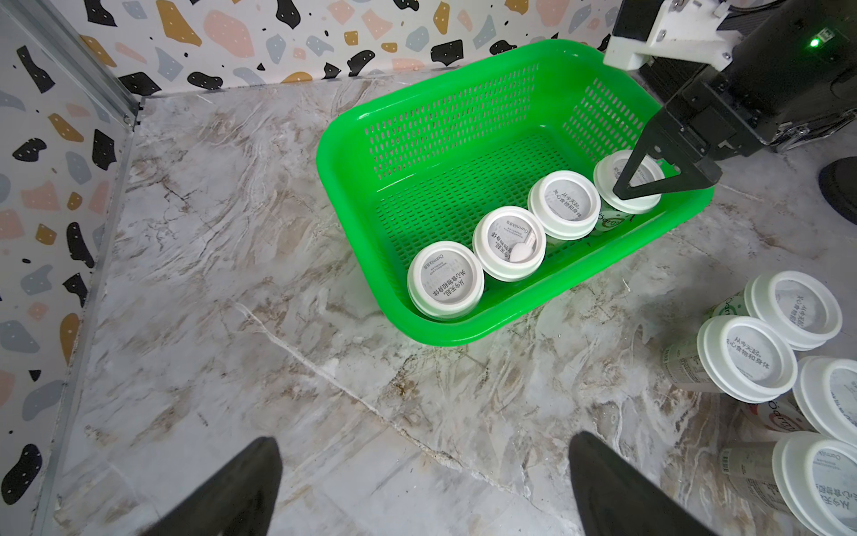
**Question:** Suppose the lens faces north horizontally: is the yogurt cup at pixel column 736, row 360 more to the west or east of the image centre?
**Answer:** East.

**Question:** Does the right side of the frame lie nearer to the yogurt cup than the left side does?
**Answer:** Yes.

